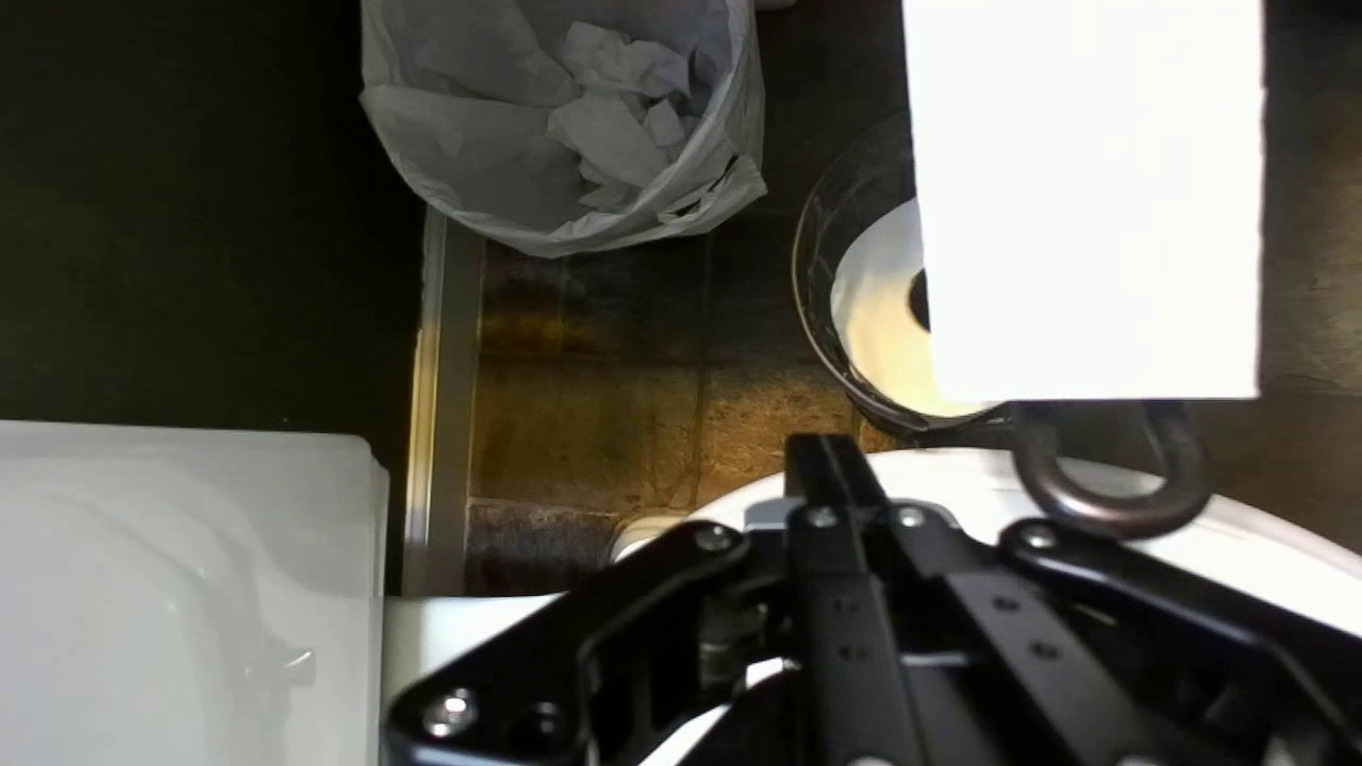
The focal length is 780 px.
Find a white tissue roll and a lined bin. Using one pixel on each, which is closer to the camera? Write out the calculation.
White tissue roll: at (1085, 202), depth ≈ 13.3 cm
Lined bin: at (478, 149), depth ≈ 61.6 cm
Comparison: 13.3 < 61.6
Closer to the camera: white tissue roll
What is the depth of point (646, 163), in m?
0.679
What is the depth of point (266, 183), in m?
0.572
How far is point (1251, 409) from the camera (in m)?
0.647
